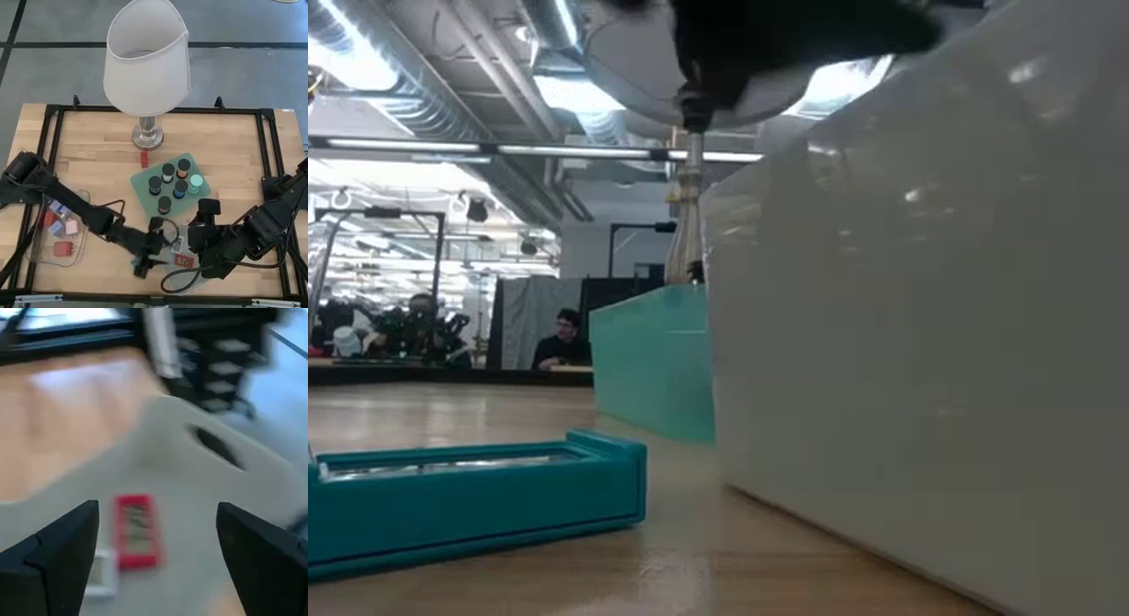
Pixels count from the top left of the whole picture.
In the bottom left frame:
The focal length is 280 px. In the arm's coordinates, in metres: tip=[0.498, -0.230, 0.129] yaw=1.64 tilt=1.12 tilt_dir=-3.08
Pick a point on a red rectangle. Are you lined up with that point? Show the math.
Red rectangle: pixel (135, 531)
Going straight down, the gripper lands at: (143, 612)
Error right in the image ≈ -0.005 m
Error up in the image ≈ 0.056 m
Image right, in the arm's axes = (cos(yaw), sin(yaw)) = (cos(1.64), sin(1.64)) = (-0.069, 0.998)
Image up, in the arm's axes = (-sin(yaw), cos(yaw)) = (-0.998, -0.069)
Move = error right × image right + error up × image up = -0.005 × (-0.069, 0.998) + 0.056 × (-0.998, -0.069) = (-0.056, -0.009) m
Target = tip + move = (0.498, -0.230) + (-0.056, -0.009) = (0.442, -0.239) m
Distance to move = √((-0.056)² + (-0.009)²) = 0.057 m
Lined up (within 0.02 m)? 0.057 ≥ 0.02, so no
